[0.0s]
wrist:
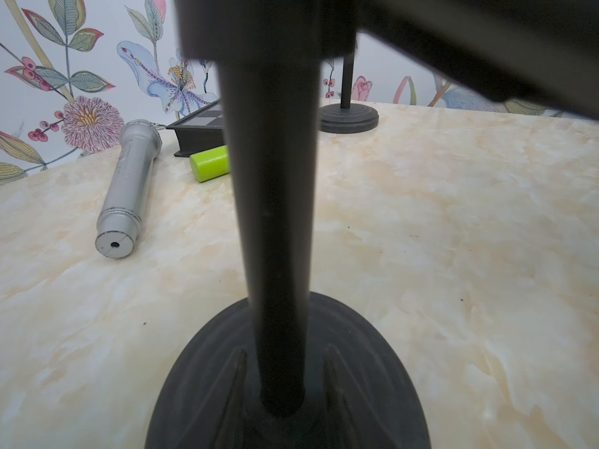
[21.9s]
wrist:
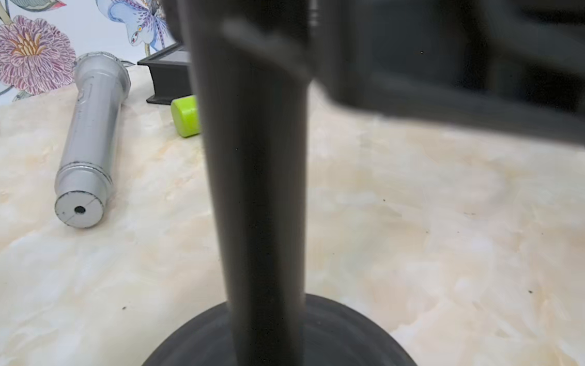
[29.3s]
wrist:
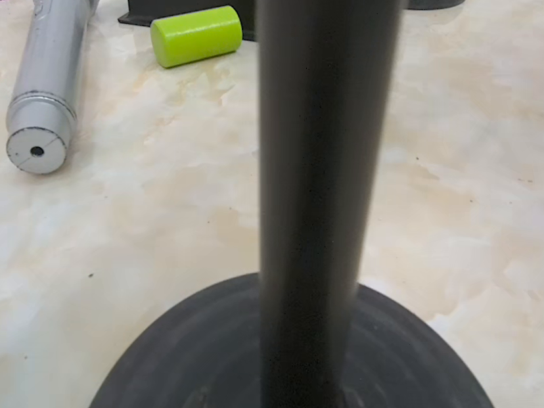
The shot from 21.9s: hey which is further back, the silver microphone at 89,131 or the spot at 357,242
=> the silver microphone at 89,131
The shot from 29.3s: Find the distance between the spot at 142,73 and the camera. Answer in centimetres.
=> 29.8 cm
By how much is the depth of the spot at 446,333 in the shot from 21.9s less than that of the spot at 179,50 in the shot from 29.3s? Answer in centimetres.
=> 14.5 cm
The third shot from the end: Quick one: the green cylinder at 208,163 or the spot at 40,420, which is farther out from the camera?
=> the green cylinder at 208,163
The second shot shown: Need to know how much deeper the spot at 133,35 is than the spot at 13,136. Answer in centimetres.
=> 21.2 cm
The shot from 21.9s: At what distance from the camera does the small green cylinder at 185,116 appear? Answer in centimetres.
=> 29.4 cm
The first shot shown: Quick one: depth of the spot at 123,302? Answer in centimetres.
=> 16.5 cm
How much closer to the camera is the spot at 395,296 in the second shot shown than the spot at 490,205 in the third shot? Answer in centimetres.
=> 3.7 cm
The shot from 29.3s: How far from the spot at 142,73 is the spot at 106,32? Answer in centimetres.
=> 8.4 cm
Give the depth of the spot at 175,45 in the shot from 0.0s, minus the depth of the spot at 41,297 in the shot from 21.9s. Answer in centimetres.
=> 30.9 cm
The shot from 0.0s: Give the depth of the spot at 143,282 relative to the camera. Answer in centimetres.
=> 17.8 cm
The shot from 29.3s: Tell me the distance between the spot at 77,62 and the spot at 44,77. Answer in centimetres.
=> 4.2 cm
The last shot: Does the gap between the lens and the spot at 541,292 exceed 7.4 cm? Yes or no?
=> yes
